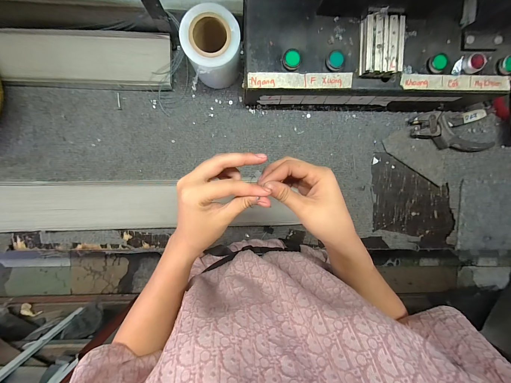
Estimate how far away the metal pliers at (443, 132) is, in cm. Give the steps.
Opposite edges: (408, 120), (487, 115)
Physical size parallel to the image plane: about 15.5 cm
Size in pixels = sqrt((487 - 408)^2 + (120 - 115)^2) = 79 px
Focal length: about 230 px
Depth = focal length * physical size / size in pixels = 230 * 15.5 / 79 = 45.1 cm
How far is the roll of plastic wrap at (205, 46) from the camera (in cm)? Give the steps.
Opposite edges: (210, 2), (210, 88)
Physical size parallel to the image plane: about 13.8 cm
Size in pixels = 88 - 2 = 86 px
Depth = focal length * physical size / size in pixels = 230 * 13.8 / 86 = 36.9 cm
